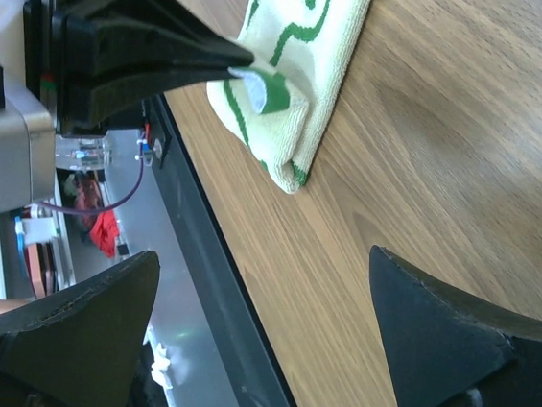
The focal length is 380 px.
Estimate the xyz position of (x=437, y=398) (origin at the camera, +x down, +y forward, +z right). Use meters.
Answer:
(0.045, 0.085, 0.038)

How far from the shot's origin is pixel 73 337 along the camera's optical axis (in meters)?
0.087

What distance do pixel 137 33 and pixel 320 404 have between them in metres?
0.289

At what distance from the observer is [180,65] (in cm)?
22.1

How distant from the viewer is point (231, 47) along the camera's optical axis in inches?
9.61

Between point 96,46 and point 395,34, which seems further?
point 395,34

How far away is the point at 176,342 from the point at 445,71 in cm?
64.8

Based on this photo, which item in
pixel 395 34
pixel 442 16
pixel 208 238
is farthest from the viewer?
pixel 208 238

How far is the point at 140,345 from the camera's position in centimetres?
12.9

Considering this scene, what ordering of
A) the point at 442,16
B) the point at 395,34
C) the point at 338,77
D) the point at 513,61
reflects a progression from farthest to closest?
the point at 338,77 → the point at 395,34 → the point at 442,16 → the point at 513,61

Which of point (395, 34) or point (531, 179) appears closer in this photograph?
point (531, 179)

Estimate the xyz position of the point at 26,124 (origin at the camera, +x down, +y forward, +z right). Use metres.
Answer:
(-0.027, 0.130, -0.084)

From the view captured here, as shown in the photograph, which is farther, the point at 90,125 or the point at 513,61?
the point at 90,125

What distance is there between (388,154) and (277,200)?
122 millimetres

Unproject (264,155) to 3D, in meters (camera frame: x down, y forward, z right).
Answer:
(-0.033, 0.269, -0.005)

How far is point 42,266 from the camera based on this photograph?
209.7cm

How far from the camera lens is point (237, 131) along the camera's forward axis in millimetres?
300

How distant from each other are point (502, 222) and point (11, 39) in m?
0.223

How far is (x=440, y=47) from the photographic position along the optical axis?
0.555 ft

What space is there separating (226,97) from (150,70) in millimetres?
96

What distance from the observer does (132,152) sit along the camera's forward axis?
28.66 inches

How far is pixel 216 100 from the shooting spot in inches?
12.33

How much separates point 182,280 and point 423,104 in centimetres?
47.7
